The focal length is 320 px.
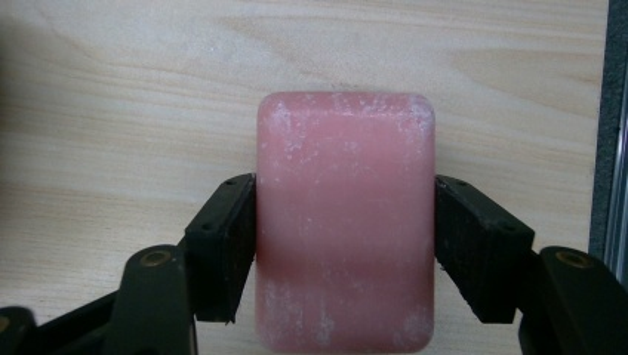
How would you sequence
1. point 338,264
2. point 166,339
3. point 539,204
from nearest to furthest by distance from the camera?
point 166,339 → point 338,264 → point 539,204

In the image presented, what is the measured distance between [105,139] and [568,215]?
176mm

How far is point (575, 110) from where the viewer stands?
0.120 m

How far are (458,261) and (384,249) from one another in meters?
0.018

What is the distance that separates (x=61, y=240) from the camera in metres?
0.120

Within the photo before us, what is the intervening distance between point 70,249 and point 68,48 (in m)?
0.076

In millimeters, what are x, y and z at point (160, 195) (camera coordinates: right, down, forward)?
(-57, 7, 120)

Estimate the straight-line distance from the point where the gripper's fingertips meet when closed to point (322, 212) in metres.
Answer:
0.032

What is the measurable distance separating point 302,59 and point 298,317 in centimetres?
8.9

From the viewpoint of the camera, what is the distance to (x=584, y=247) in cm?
11.9

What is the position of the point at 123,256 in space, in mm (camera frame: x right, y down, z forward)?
(-71, 30, 120)

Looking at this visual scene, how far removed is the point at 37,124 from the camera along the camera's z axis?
121mm

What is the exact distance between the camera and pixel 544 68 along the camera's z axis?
0.120 metres

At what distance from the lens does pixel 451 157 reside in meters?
0.120

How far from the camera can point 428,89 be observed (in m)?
0.120

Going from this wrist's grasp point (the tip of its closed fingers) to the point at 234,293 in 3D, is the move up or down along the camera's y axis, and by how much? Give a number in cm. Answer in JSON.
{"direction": "down", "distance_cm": 2.0}

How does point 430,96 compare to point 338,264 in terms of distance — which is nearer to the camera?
point 338,264

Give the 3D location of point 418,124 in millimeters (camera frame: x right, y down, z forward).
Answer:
(27, -13, 81)

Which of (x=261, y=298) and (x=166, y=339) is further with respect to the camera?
(x=261, y=298)

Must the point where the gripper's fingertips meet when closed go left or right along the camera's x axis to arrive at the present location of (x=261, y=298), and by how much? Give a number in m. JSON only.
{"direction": "left", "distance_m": 0.022}

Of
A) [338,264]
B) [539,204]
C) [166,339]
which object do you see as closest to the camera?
[166,339]

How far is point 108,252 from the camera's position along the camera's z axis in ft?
0.393

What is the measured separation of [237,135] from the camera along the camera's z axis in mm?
120

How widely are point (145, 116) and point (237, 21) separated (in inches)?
1.96

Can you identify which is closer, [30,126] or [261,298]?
[261,298]

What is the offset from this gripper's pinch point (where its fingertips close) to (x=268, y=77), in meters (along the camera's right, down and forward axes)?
(-0.026, -0.044, 0.008)

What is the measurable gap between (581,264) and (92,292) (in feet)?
0.491
